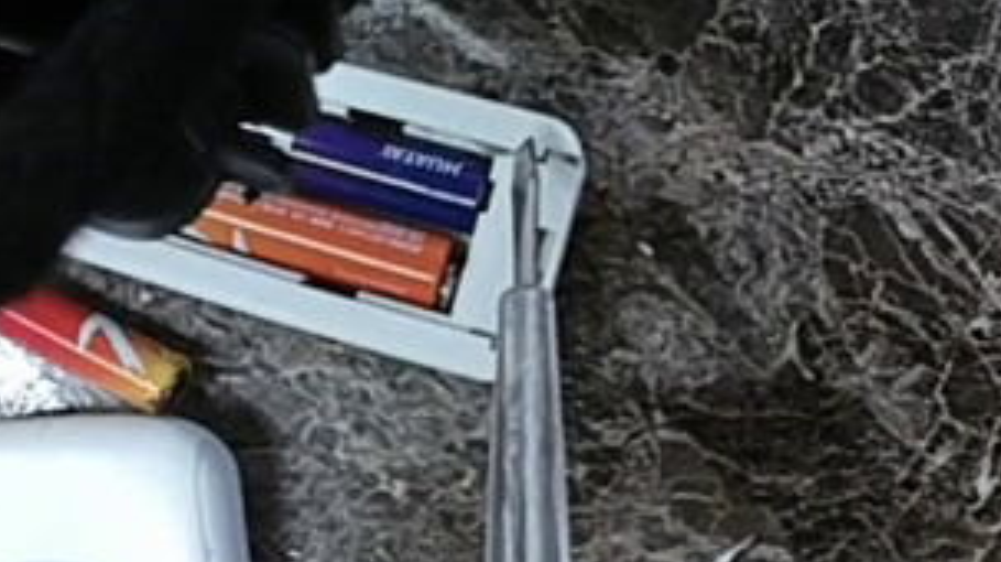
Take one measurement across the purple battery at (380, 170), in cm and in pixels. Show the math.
Real size ≈ 2.6 cm
Edge pixels: (296, 149), (488, 199)
Size in pixels = √((488 − 296)² + (199 − 149)²) = 198 px
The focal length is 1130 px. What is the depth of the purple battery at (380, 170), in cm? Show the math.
Depth = focal length × real size ÷ size in pixels = 1130 × 2.6 ÷ 198 = 14.8 cm
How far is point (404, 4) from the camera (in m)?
0.170
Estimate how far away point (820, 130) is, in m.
0.167
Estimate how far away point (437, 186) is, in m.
0.146
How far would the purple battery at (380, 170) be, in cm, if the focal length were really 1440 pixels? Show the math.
Depth = focal length × real size ÷ size in pixels = 1440 × 2.6 ÷ 198 = 18.9 cm
